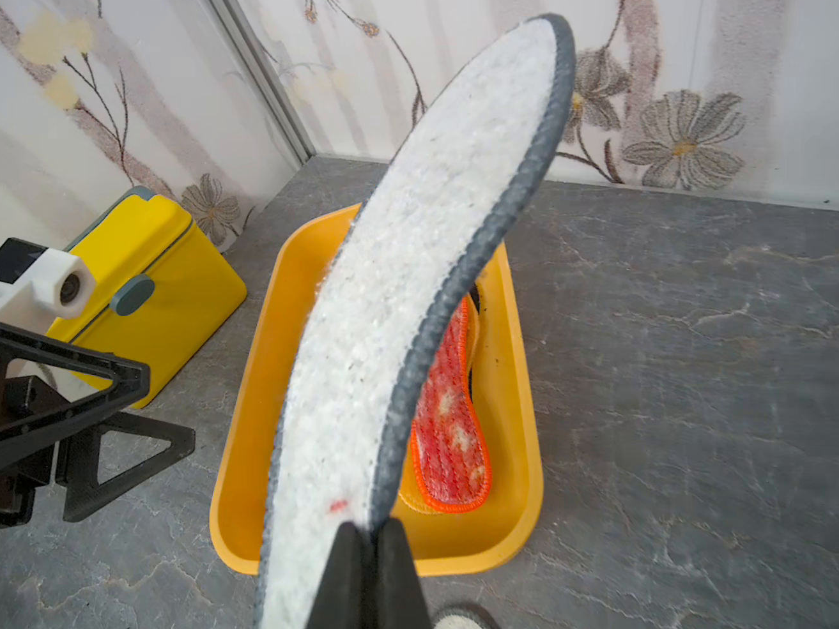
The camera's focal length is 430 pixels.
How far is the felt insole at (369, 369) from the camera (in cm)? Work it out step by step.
Physical size ≈ 17.6 cm
Opposite edges: (260, 607), (530, 19)
Size in pixels = √((530 - 260)² + (607 - 19)²) = 647 px
Distance from the camera = focal length × physical size / size in pixels = 430 × 17.6 / 647 = 11.7 cm
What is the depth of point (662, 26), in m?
0.378
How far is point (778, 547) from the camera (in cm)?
25.0
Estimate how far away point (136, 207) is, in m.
0.545
